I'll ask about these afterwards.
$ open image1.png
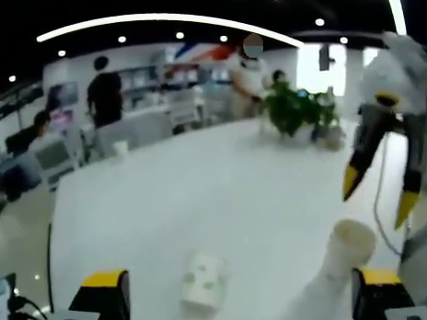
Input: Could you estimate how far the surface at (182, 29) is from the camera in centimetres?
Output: 462.2
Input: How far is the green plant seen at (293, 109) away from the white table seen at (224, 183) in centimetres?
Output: 46.9
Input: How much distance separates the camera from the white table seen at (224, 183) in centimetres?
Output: 59.8
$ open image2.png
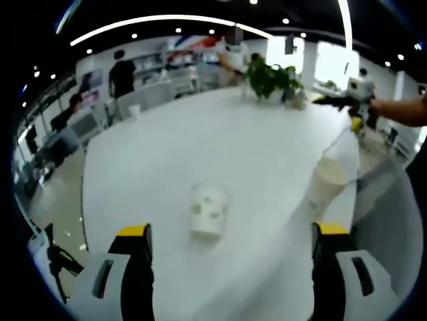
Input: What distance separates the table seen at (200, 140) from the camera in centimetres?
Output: 48.5
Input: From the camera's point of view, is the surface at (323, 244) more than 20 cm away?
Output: no
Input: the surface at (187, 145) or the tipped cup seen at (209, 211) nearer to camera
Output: tipped cup seen at (209, 211)
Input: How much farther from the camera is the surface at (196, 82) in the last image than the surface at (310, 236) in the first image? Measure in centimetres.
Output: 226.6
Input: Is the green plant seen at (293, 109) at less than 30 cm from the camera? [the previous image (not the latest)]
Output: no
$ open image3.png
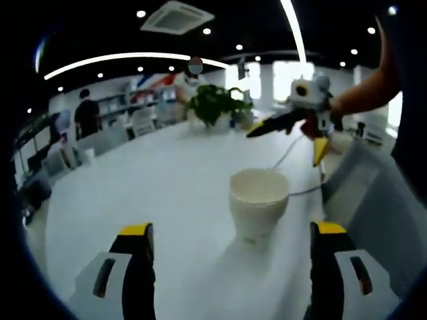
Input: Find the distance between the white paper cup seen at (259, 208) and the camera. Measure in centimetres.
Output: 13.3
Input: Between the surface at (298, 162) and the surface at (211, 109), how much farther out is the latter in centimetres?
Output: 32.1
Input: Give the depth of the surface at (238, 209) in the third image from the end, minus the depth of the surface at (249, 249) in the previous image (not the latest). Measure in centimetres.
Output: 25.8
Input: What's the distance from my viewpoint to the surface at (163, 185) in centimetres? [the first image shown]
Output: 62.0
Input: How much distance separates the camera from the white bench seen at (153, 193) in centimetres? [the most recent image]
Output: 33.4
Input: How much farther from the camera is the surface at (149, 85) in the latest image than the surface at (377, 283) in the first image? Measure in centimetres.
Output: 410.9
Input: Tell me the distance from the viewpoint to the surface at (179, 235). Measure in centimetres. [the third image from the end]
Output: 39.8
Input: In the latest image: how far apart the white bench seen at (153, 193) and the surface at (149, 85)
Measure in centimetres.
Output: 558.9
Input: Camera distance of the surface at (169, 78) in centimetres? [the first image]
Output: 488.7
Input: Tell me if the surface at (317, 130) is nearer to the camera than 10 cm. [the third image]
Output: no
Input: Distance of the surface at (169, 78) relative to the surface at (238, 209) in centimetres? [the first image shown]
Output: 515.0
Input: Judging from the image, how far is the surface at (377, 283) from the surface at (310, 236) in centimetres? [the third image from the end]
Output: 34.1
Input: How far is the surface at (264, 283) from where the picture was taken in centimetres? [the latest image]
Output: 13.6
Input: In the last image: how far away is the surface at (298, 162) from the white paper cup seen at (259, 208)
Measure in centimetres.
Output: 37.9
